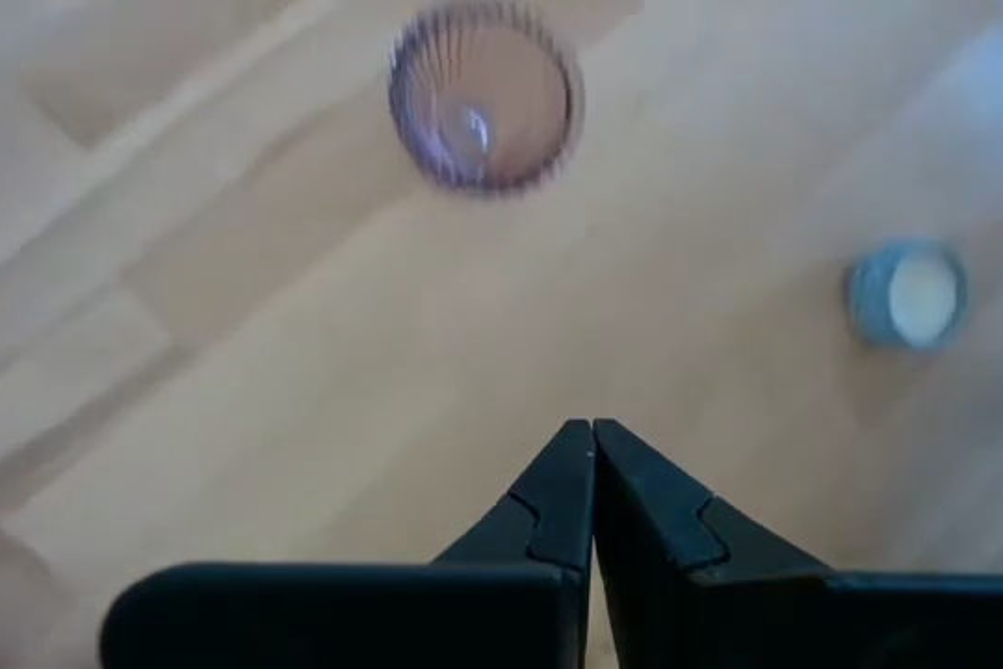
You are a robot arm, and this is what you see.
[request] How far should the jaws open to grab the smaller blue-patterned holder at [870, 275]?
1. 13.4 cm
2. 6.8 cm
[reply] 2
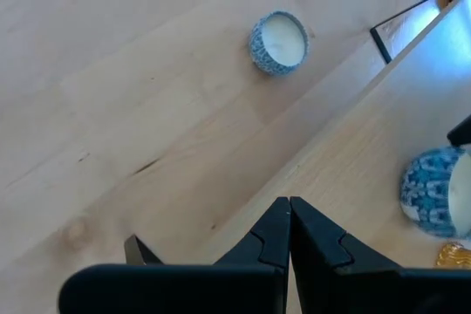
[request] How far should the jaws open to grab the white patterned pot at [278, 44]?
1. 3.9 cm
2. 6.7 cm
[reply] 2
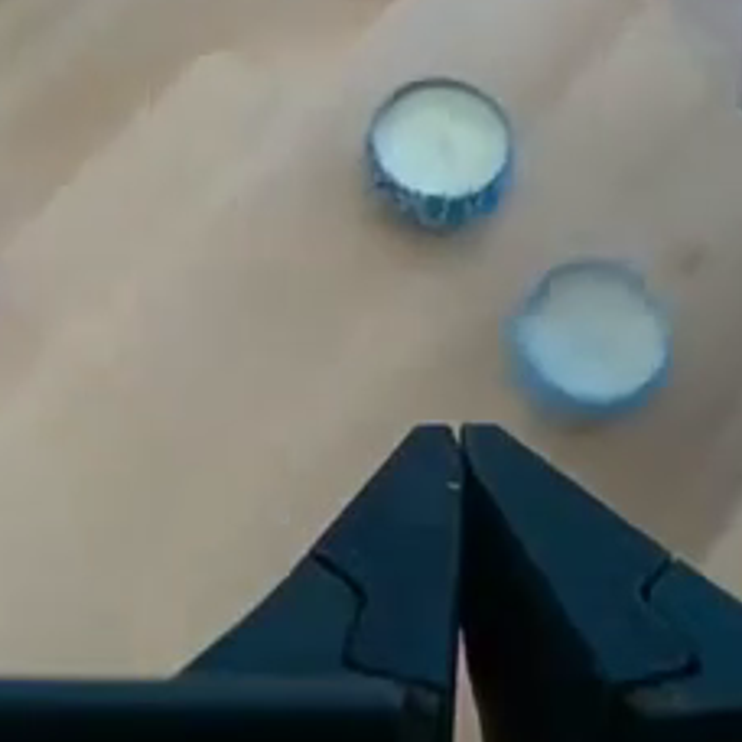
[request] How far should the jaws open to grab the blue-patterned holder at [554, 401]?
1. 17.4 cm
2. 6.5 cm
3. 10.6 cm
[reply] 2
